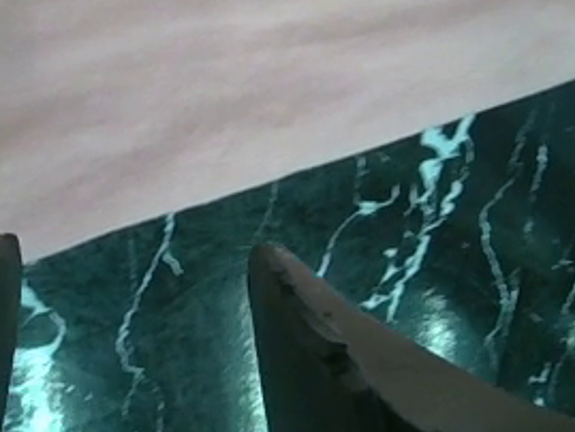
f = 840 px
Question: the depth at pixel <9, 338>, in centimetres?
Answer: roughly 13.3 centimetres

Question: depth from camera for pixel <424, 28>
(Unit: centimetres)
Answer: roughly 26.4 centimetres

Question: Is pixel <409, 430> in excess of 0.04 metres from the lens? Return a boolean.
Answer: true

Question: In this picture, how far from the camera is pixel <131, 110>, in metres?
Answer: roughly 0.221 metres

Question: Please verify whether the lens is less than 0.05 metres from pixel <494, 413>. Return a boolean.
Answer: false

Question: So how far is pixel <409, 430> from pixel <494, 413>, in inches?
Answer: roughly 0.5 inches

